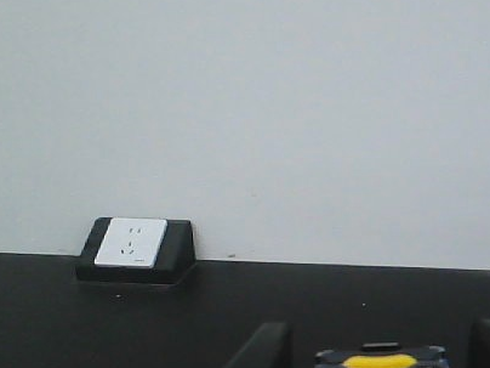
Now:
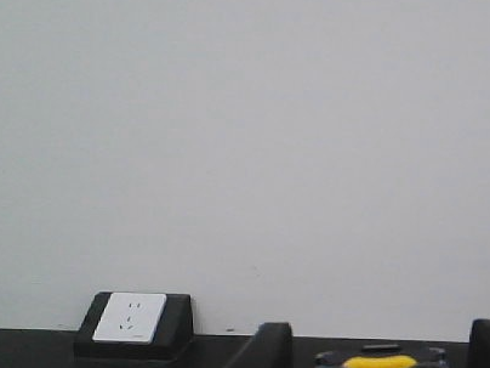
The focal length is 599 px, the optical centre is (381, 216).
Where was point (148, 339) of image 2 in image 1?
[150, 264]
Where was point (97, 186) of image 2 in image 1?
[92, 109]
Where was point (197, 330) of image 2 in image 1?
[198, 256]
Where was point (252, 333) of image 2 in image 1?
[254, 259]
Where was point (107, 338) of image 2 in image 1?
[109, 262]
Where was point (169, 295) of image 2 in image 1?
[169, 221]
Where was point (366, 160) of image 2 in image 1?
[368, 84]
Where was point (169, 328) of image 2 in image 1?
[170, 253]
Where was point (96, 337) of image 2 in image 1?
[98, 261]
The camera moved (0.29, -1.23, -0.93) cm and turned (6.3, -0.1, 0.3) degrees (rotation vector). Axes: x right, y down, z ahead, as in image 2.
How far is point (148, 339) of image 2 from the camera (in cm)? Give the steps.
In image 1: (150, 264)
Lens distortion: small
Without the rotation = (150, 264) rotated by (-6.3, 0.1, -0.3) degrees = (148, 332)
Parallax in y = 332 - 339 = -7 px, too small to triangulate
Depth ~ 88.0 cm
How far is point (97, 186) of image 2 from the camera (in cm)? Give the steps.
In image 1: (92, 109)
Lens distortion: small
Without the rotation = (92, 109) rotated by (-6.3, 0.1, -0.3) degrees = (97, 177)
Parallax in y = 177 - 186 = -9 px, too small to triangulate
Depth ~ 91.0 cm
